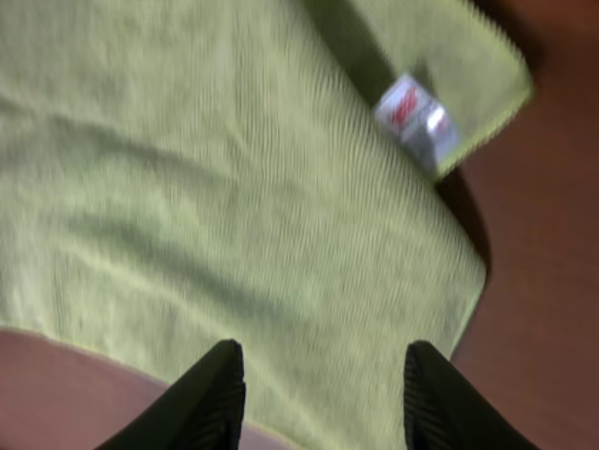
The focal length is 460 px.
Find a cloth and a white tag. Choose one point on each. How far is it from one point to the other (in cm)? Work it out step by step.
Cloth: pixel (200, 207), depth ≈ 24.0 cm
White tag: pixel (408, 112), depth ≈ 19.3 cm
Offset in the image plane ≈ 10.7 cm
Depth offset = 24.0 − 19.3 = 4.7 cm
Distance = √(offset in the image plane² + depth offset²) = √(10.7² + 4.7²) = 11.7 cm
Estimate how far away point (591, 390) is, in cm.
21.0
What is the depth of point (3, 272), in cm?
29.7
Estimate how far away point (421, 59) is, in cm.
18.9
